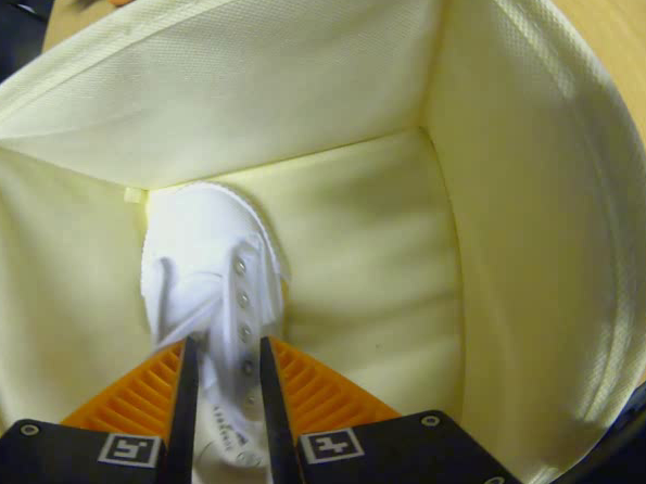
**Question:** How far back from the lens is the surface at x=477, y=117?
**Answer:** Roughly 13 cm.

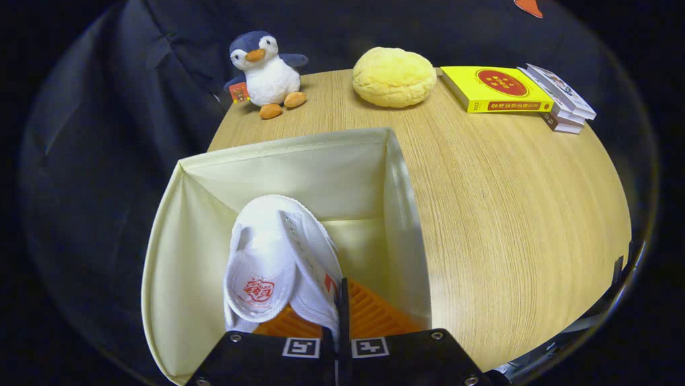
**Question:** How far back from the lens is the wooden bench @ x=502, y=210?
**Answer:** Roughly 27 cm.

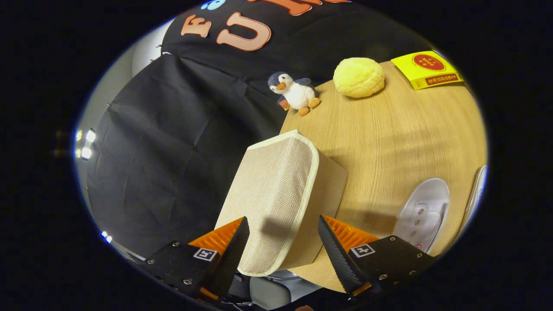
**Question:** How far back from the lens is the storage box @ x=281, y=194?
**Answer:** Roughly 18 cm.

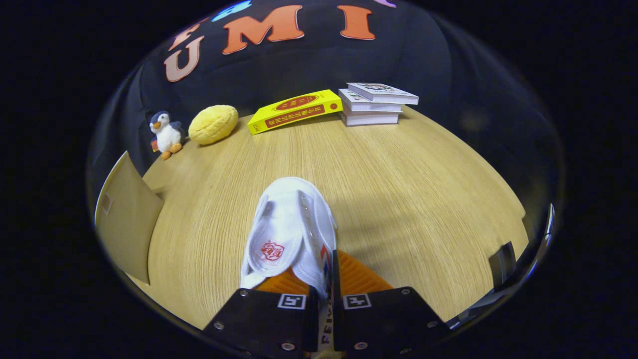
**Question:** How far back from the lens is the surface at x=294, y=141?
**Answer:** Roughly 35 cm.

